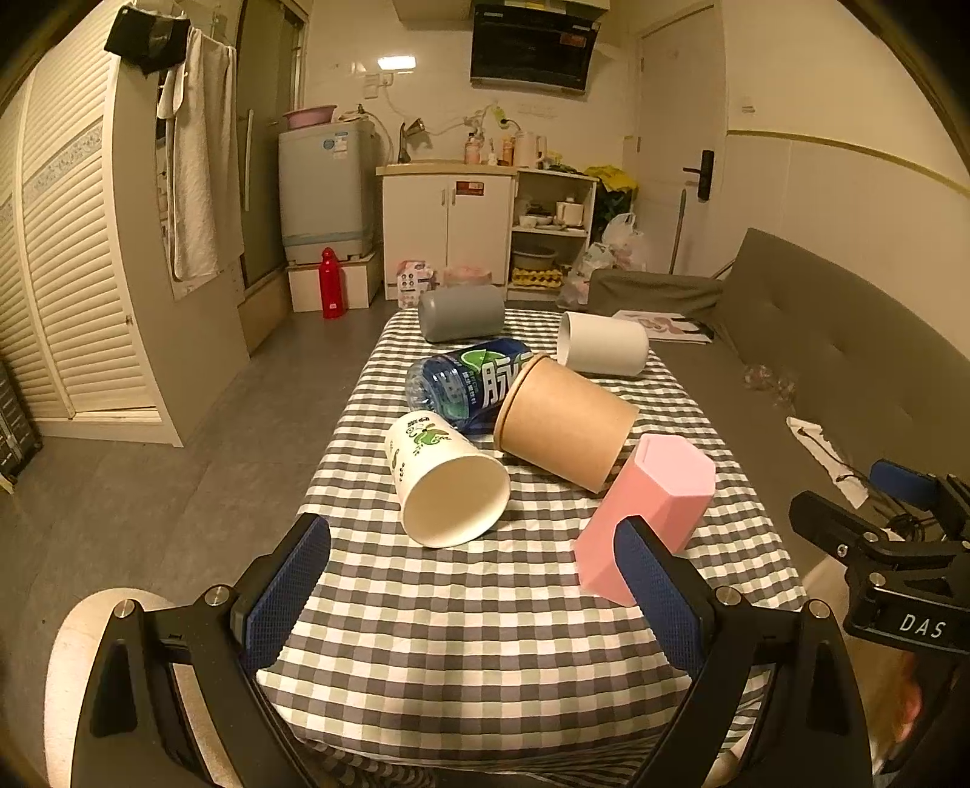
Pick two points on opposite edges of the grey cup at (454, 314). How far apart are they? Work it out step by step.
Physical size ≈ 11.1 cm
Edge pixels: (418, 318), (504, 309)
Size in the image = √((504 - 418)² + (318 - 309)²) = 86 px
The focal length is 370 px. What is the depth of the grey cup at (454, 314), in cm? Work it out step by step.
Depth = focal length · physical size / size in the image = 370 · 11.1 / 86 = 47.8 cm
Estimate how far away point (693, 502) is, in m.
0.153
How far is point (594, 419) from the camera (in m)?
0.244
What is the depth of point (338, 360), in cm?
147.8
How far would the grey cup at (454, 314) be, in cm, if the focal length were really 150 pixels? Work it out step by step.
Depth = focal length · physical size / size in the image = 150 · 11.1 / 86 = 19.4 cm
